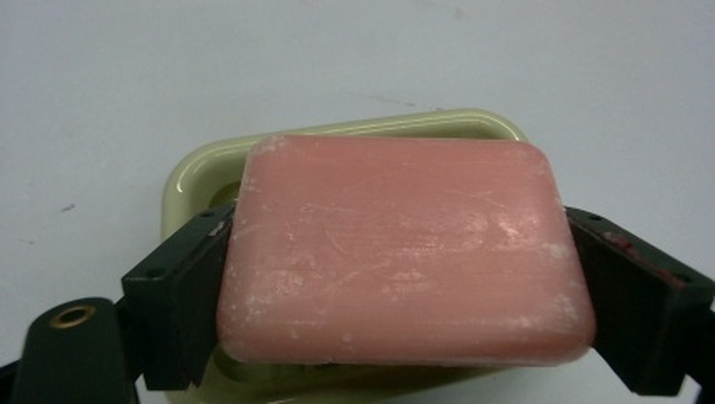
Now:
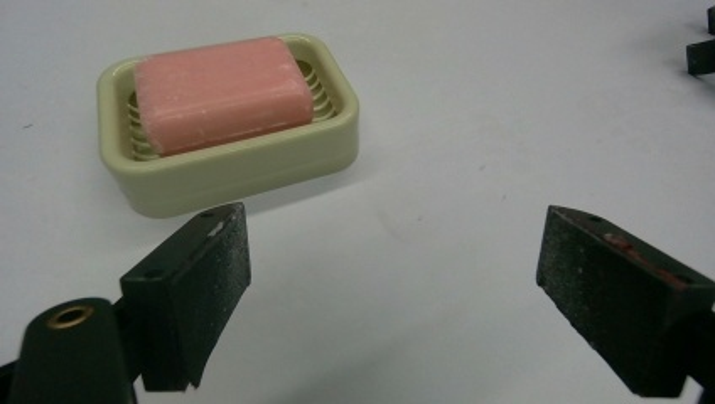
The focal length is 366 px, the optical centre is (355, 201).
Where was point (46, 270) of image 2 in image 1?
out of view
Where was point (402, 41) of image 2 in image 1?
[607, 99]
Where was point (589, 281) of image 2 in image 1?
on the gripper
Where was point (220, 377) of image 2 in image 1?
out of view
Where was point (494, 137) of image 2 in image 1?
out of view
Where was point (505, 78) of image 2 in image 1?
out of view
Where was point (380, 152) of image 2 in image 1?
hidden
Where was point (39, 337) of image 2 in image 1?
on the gripper
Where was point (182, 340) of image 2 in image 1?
on the gripper
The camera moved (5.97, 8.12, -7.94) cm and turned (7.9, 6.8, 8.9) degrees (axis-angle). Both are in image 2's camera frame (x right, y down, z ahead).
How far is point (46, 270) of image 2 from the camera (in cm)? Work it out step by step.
Same point in image 1: out of view, so can't triangulate
Estimated depth ≈ 15.8 cm
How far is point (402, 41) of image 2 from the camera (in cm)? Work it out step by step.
Same point in image 1: (607, 99)
Lens distortion: small
Without the rotation = (607, 99) rotated by (-7.9, -6.8, -8.9) degrees = (528, 126)
Disparity in x = 528 - 402 = 126 px
Pixels from centre = 528 - 355 = 173 px
Depth = (focal length * move right - pixels from centre * move ahead) / disparity = (366 * 5.97 - 173 * (-7.94)) / 126 = (2185.02 - (-1373.62)) / 126 = 3558.64 / 126 = 28.2 cm
